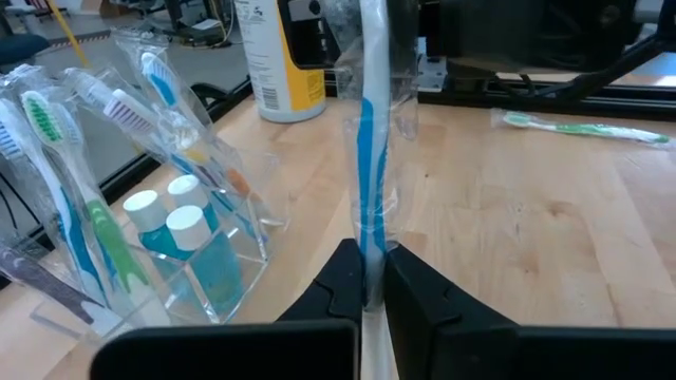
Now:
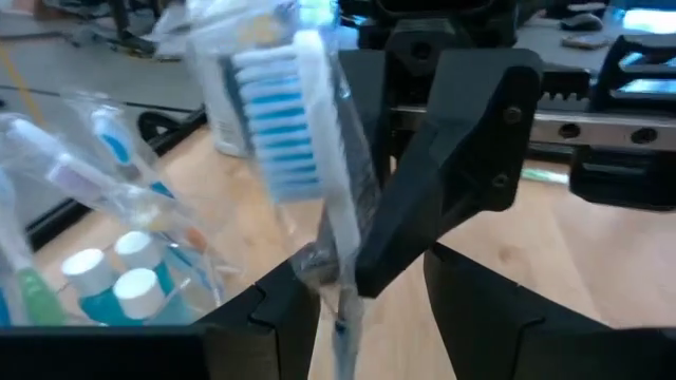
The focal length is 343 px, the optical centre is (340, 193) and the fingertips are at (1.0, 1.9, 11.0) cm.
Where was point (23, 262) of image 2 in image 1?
[92, 194]
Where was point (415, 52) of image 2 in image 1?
out of view
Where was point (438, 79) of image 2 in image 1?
out of view
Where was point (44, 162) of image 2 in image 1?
[101, 98]
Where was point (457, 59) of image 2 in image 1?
out of view
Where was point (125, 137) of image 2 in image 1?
[171, 81]
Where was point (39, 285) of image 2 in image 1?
[105, 216]
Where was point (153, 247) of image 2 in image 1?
[200, 189]
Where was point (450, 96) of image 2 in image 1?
out of view
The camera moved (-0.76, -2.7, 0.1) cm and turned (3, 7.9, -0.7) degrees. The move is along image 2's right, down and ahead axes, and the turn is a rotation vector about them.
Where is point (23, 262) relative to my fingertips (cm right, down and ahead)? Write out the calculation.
Match in image 1: (92, 194)
Lens distortion: small
Corrected for the turn = (92, 194) rotated by (-3, -7.9, 0.7) degrees = (11, 210)
Shift in y = 210 - 262 = -52 px
Pixels from centre = 210 - 193 = 17 px
Depth = (focal length * move down - pixels from centre * move ahead) / shift = (343 * (-2.7) - 17 * 0.1) / (-52) = (-926.1 - 1.7) / (-52) = -927.8 / (-52) = 17.8 cm
Right of the camera: about -16.7 cm
Down from the camera: about 3.6 cm
Offset = (right, down, depth) - fingertips = (-16.7, 3.6, 17.8) - (1.0, 1.9, 11.0) = (-17.7, 1.7, 6.8) cm
Between the fingers? no
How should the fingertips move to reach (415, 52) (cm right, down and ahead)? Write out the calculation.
Match in image 1: out of view, so can't triangulate
Estimated depth: about 13.4 cm
Right of the camera = (x - centre x) * depth / focal length = (415 - 340) * 13.4 / 343 = 2.9 cm
Down from the camera = (y - centre y) * depth / focal length = (52 - 193) * 13.4 / 343 = -5.5 cm
Offset = (right, down, depth) - fingertips = (2.9, -5.5, 13.4) - (1.0, 1.9, 11.0) = (1.9, -7.4, 2.4) cm
Between the fingers? no
